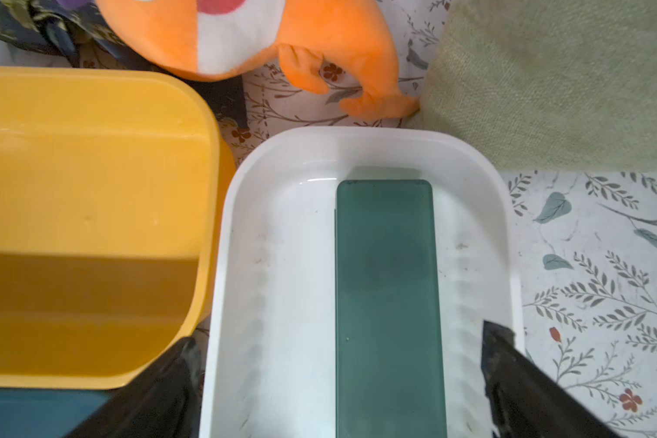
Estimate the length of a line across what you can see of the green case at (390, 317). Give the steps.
Actual span ≈ 6.4 cm
Edges: (335, 318), (439, 317)
Span in pixels = √((439 − 335)² + (318 − 317)²) = 104 px
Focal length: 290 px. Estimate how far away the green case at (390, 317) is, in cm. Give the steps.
Distance from the camera = focal length × actual span ÷ span in pixels = 290 × 6.4 ÷ 104 = 17.8 cm
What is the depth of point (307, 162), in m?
0.199
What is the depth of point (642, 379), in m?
0.212
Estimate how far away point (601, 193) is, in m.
0.234
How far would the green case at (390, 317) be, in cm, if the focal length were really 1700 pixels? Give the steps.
Distance from the camera = focal length × actual span ÷ span in pixels = 1700 × 6.4 ÷ 104 = 104.6 cm
